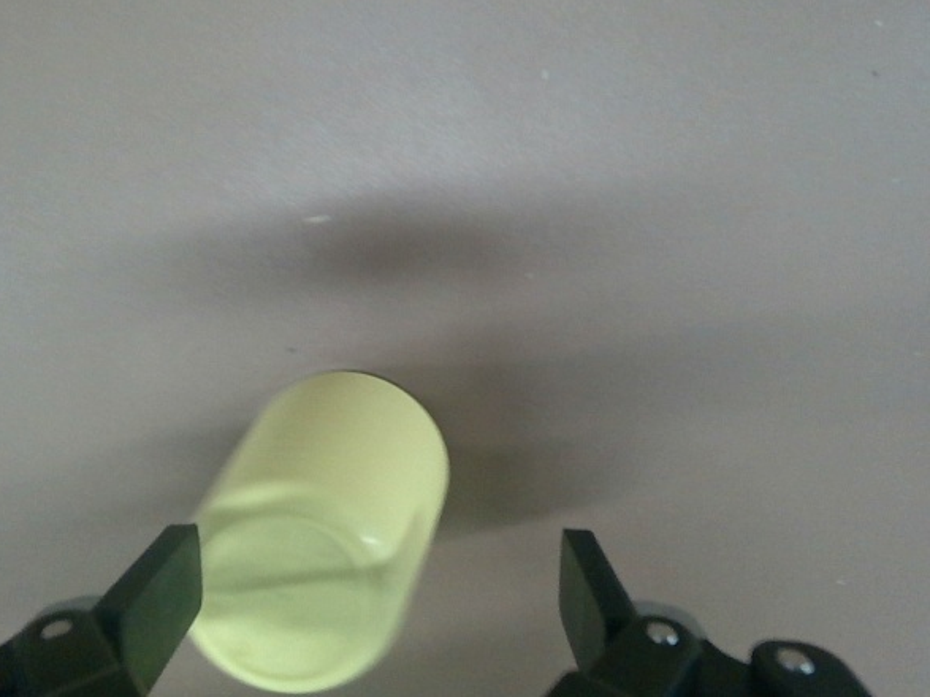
(1) How should I move — left/right, up/down — so the gripper aims at the yellow cup seen at (x=319, y=515)? Answer in a sentence.
Solution: Before approaching the yellow cup seen at (x=319, y=515), the arm must first move 0.6 inches left and 0.6 inches up.
